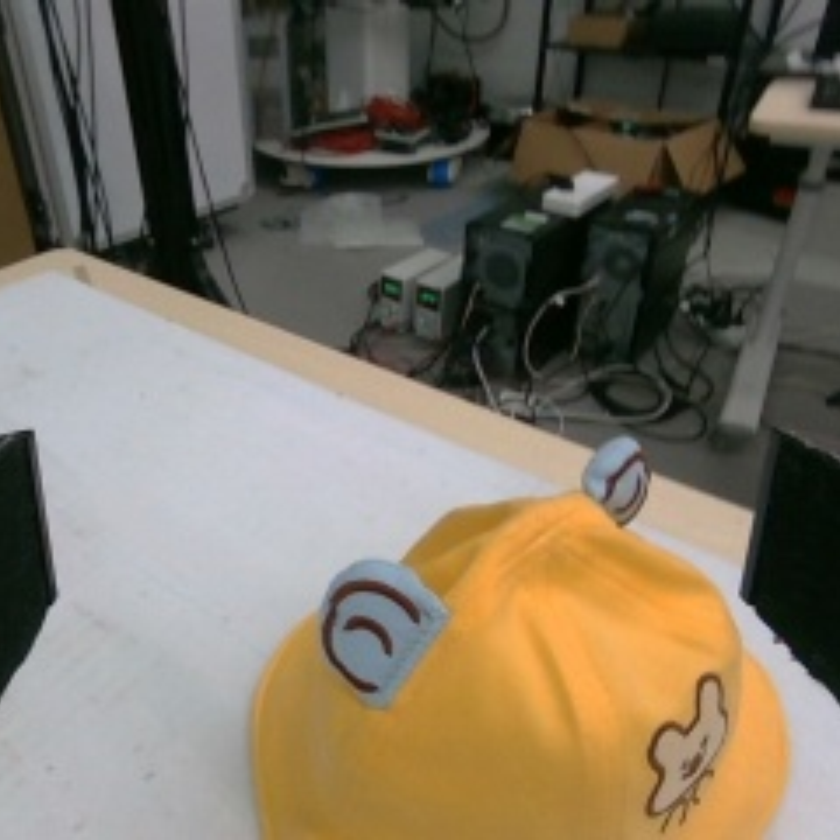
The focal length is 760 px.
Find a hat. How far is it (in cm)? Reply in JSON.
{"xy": [519, 698], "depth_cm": 22.4}
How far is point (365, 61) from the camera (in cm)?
304.8
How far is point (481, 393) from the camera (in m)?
1.708
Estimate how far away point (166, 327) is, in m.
0.666
